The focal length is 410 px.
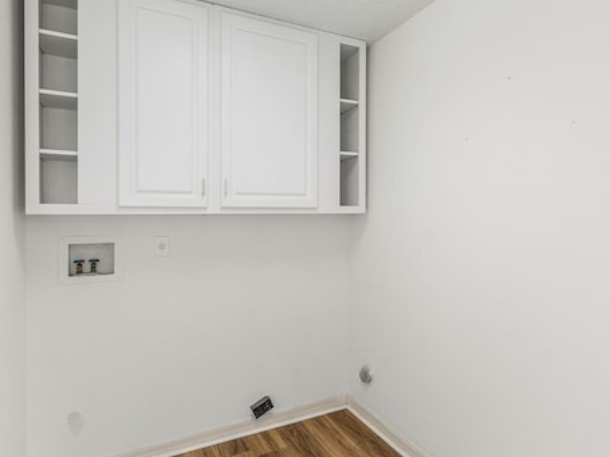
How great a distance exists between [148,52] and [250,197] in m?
0.82

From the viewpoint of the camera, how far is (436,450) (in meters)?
2.02

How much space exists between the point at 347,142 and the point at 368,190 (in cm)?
36

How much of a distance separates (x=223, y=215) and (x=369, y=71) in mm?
1277

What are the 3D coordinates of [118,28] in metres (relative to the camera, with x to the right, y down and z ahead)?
(-0.83, -0.90, 1.91)

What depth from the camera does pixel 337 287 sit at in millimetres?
2732

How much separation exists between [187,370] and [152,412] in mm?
261

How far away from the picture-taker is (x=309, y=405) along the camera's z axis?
2.66 metres

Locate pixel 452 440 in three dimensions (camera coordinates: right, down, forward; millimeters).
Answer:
(712, 1016, 1920)

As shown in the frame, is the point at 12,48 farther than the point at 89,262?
No

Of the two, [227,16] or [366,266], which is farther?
[366,266]

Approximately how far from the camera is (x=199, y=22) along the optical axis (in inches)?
80.7

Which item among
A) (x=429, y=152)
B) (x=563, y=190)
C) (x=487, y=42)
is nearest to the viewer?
(x=563, y=190)

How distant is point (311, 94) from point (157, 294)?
1387mm

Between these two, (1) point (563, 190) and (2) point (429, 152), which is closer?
(1) point (563, 190)

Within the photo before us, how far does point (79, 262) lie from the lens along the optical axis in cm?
214

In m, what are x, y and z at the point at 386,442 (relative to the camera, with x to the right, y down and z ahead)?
(0.48, 1.23, 2.34)

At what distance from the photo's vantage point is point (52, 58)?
81.7 inches

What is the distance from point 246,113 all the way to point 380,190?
2.91 ft

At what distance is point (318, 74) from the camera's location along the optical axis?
2.32 m

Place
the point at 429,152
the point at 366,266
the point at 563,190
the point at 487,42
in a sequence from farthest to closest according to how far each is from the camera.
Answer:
1. the point at 366,266
2. the point at 429,152
3. the point at 487,42
4. the point at 563,190

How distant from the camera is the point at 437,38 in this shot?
1.96 meters

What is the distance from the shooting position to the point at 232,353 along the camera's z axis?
2.46 metres
